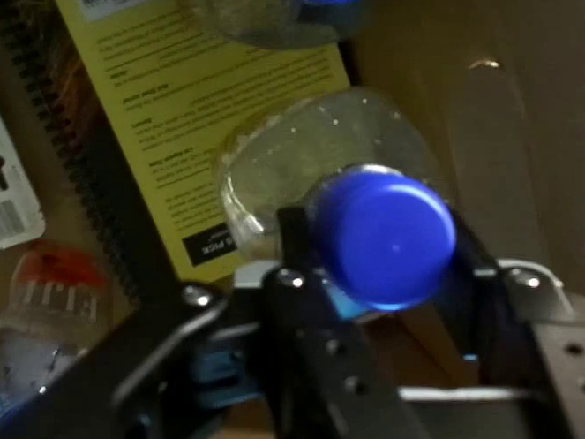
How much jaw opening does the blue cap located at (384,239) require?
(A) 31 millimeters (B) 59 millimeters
A
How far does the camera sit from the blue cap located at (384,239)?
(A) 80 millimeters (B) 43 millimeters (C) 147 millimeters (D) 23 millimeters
C
